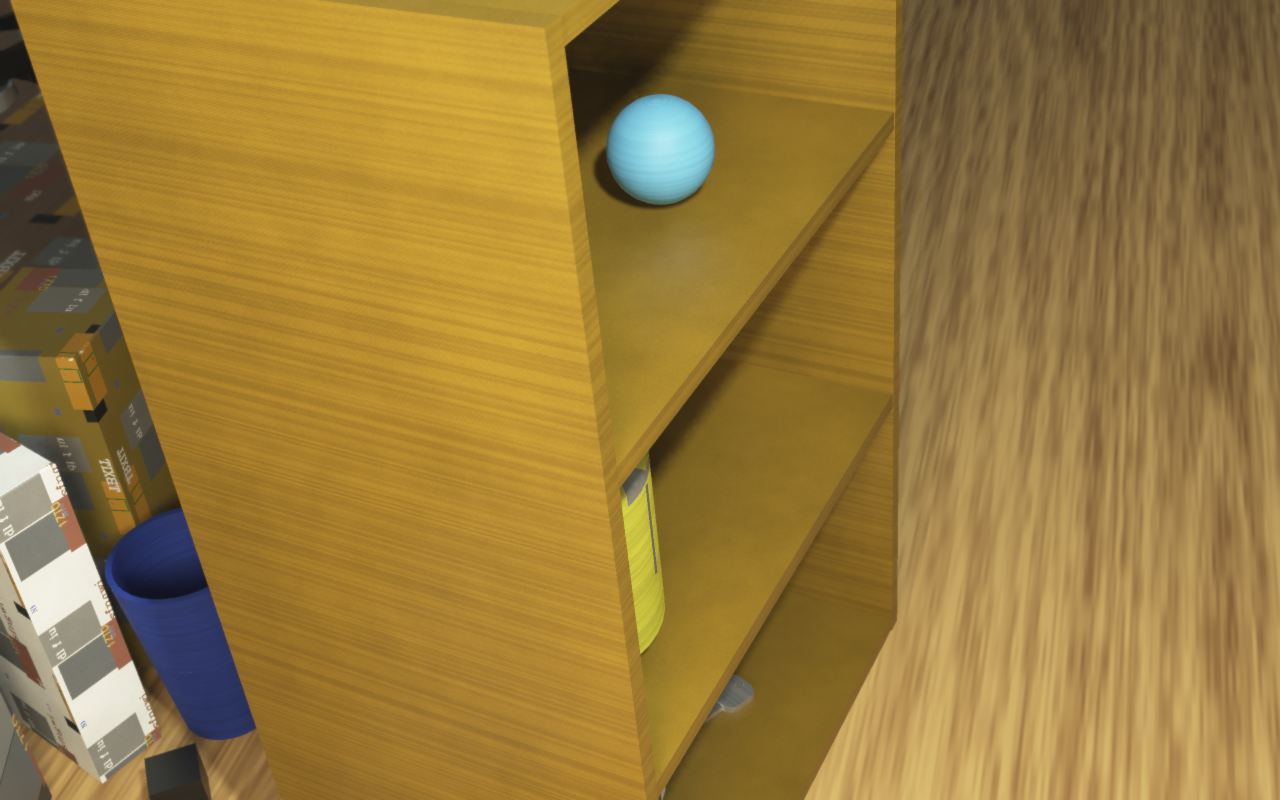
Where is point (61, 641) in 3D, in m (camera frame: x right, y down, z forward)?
(-0.261, 0.109, 0.717)

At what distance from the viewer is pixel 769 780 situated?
2.365 feet

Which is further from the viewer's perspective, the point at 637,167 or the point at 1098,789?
the point at 1098,789

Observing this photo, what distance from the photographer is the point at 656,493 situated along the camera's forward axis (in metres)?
0.67

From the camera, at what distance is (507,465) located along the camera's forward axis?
473mm

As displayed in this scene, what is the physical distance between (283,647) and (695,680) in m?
0.15

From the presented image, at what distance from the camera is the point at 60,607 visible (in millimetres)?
711

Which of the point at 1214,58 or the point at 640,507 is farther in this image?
the point at 1214,58

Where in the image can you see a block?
(177,775)

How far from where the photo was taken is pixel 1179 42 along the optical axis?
131.7 cm

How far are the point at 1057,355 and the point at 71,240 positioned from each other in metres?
1.95

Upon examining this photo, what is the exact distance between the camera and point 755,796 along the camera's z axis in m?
0.71

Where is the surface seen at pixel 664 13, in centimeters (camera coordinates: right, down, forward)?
(1.0, -15.9, 65.5)

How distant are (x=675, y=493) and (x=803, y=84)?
177 millimetres

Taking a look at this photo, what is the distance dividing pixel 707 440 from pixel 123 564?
28.5 cm

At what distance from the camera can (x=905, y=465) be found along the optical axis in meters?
0.91

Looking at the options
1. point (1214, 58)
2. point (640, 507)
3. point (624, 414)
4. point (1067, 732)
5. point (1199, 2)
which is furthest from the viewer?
point (1199, 2)

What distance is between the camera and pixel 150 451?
774 millimetres
